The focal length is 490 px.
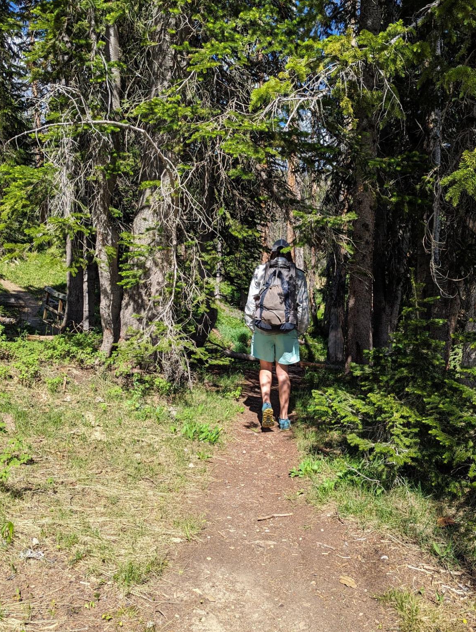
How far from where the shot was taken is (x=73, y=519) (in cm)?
410

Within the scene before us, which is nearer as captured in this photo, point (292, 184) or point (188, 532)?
point (188, 532)

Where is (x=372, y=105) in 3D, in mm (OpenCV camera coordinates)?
(1626, -2539, 5769)

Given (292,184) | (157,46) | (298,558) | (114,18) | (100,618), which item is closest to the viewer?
(100,618)

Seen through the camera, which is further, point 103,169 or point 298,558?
point 103,169

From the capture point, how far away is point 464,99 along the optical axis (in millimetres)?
5537

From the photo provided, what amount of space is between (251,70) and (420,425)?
235 inches

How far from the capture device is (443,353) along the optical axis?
31.3 feet

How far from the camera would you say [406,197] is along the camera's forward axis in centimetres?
592

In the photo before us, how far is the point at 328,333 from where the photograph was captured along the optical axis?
14.8m

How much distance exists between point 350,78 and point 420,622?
500cm

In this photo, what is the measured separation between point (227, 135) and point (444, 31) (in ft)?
9.01

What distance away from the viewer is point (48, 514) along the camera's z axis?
4.13 m

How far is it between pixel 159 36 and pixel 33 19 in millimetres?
2317

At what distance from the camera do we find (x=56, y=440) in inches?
216

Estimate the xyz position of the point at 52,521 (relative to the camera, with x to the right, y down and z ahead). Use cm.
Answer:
(-146, 161, 404)

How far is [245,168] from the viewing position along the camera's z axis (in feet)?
22.3

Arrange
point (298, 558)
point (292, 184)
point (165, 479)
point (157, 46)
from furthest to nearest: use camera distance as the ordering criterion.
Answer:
point (292, 184), point (157, 46), point (165, 479), point (298, 558)

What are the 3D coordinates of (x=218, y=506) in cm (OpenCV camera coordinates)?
(-18, 178, 470)

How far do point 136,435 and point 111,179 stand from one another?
4.03m

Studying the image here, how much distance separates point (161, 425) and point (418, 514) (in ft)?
10.9

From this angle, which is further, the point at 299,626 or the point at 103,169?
the point at 103,169

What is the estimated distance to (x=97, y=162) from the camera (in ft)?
25.1
